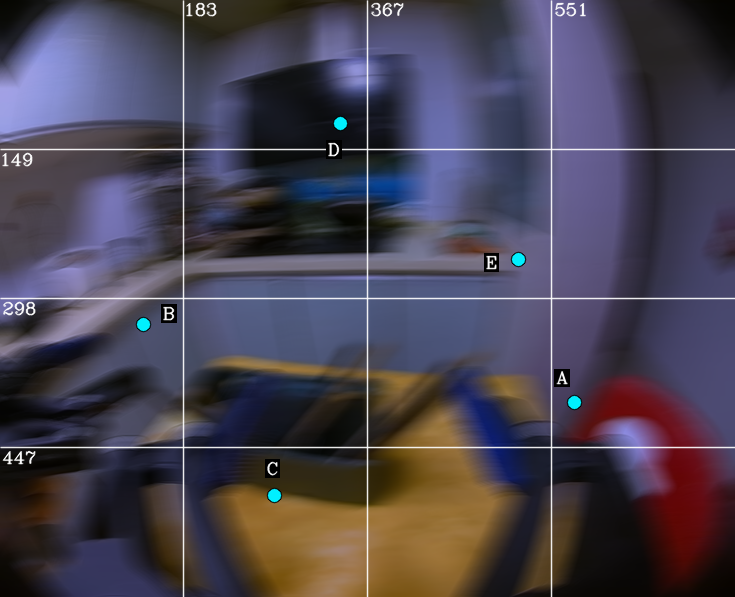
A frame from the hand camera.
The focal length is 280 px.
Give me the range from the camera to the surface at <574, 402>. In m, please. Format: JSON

{"result_m": 0.721}

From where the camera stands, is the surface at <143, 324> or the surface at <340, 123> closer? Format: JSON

{"result": "surface at <143, 324>"}

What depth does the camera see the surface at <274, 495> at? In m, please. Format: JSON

{"result_m": 0.298}

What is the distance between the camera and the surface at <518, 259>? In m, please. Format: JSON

{"result_m": 0.725}

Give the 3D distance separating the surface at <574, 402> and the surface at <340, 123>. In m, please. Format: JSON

{"result_m": 1.465}

